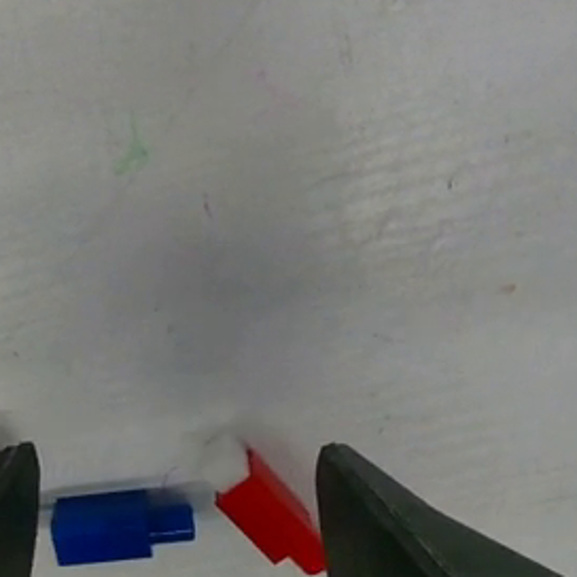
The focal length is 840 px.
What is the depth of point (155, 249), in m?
0.18
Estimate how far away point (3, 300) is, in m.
0.18
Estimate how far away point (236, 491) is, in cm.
18.9
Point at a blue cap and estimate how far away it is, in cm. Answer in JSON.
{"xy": [105, 525], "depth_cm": 19.4}
